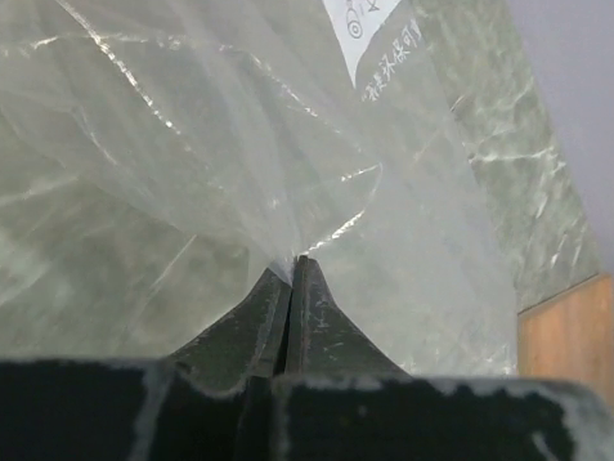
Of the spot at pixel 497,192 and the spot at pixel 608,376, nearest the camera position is the spot at pixel 497,192.
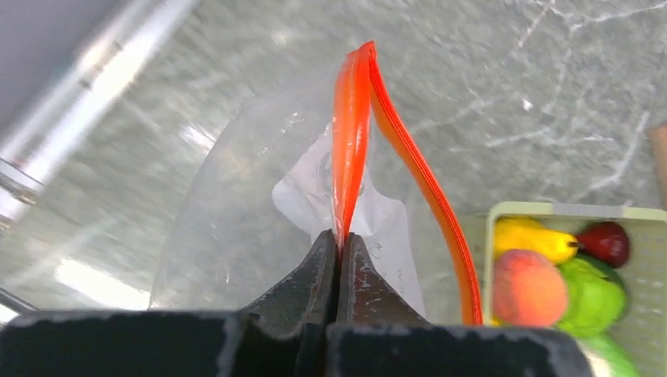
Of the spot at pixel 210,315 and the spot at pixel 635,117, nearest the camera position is the spot at pixel 210,315.
